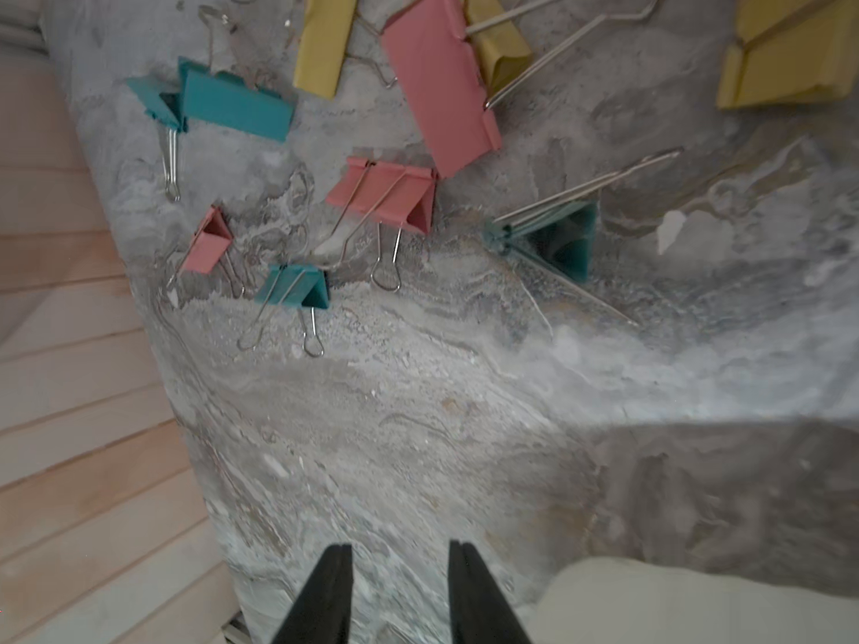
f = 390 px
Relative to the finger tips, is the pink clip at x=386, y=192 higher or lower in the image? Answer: The pink clip at x=386, y=192 is higher in the image.
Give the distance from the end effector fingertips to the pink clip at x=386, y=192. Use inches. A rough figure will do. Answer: It's 5 in.
